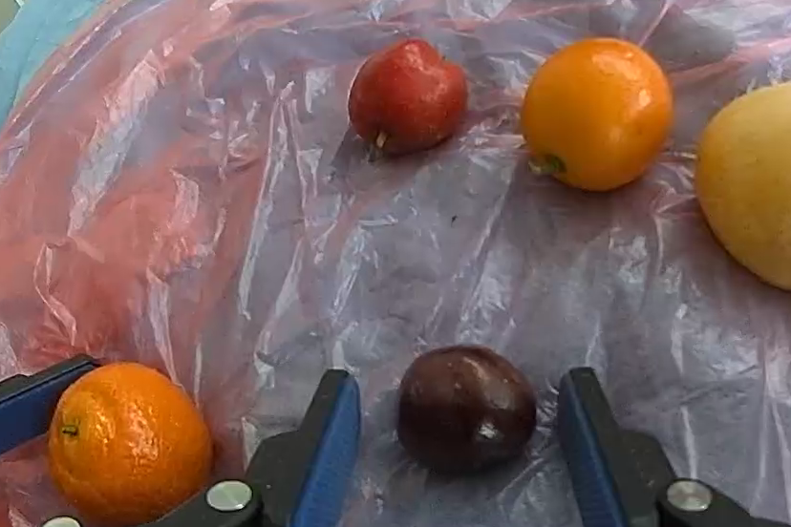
- the dark plum at x=467, y=408 width estimate: 28 mm.
